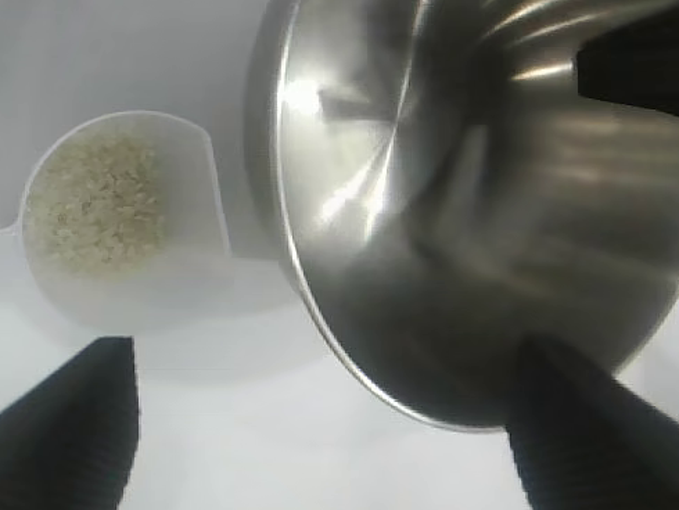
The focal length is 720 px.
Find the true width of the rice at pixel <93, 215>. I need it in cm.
5.4 cm.
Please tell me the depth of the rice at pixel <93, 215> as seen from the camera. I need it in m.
0.296 m.
